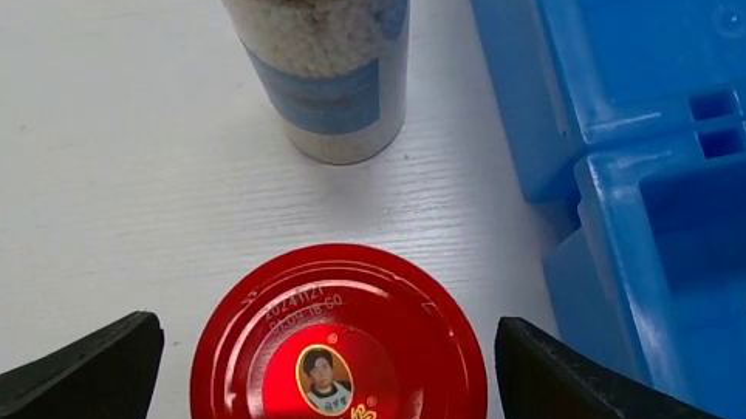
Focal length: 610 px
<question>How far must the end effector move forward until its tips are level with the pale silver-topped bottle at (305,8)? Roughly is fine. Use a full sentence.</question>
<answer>Along the tool axis, the pale silver-topped bottle at (305,8) sits beyond the tool tip by 7 cm.</answer>
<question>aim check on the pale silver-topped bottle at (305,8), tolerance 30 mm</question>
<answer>No</answer>
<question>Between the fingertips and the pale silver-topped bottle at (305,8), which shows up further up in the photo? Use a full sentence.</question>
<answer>In the photo, the pale silver-topped bottle at (305,8) appears further up.</answer>
